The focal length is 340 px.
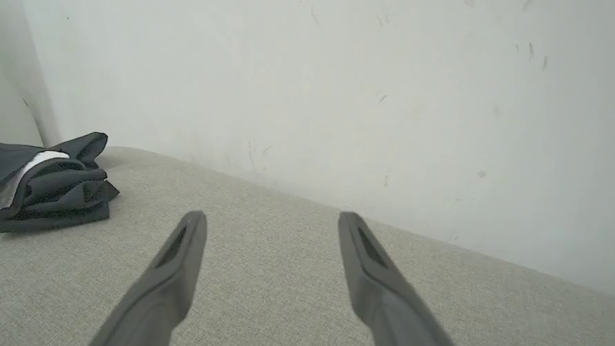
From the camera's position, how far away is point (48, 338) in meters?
0.223

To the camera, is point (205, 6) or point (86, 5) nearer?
point (205, 6)

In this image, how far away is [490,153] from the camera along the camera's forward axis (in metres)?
0.483

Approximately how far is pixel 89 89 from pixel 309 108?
2.132 ft

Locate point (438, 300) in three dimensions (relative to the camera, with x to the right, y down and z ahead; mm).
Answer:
(114, 111, 297)

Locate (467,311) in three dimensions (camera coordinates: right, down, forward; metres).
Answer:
(0.135, 0.117, 0.288)

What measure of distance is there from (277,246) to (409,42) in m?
0.328

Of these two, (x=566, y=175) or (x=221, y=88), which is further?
(x=221, y=88)

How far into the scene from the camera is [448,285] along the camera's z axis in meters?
0.318

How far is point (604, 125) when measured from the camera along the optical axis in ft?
1.367

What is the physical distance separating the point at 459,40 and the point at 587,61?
139 mm

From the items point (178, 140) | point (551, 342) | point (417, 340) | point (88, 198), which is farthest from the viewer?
point (178, 140)

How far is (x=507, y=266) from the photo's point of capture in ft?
1.202

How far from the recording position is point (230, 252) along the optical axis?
1.079 ft

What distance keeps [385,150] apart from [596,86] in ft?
0.836

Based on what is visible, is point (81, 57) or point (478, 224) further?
point (81, 57)

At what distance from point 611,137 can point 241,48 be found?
1.752 feet

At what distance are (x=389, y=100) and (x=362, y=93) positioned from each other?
43 mm

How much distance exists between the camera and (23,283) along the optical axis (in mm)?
271

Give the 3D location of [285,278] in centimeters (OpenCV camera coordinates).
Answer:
(-2.0, 9.6, 30.2)

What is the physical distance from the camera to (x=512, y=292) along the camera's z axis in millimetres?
321

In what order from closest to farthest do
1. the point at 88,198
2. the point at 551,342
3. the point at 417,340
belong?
the point at 417,340 → the point at 551,342 → the point at 88,198

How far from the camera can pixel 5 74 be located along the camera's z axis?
3.494 ft
